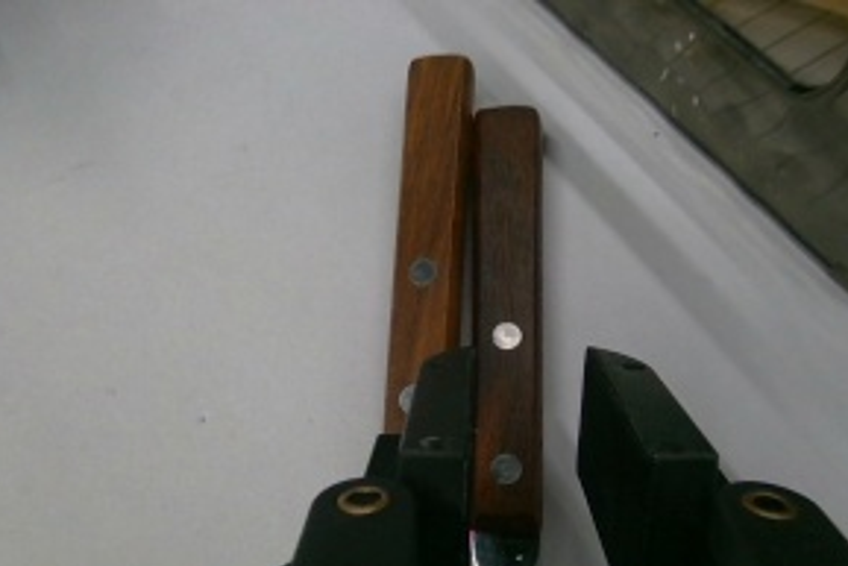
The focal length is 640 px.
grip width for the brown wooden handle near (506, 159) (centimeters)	1.2
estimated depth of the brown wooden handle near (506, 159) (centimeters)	14.4
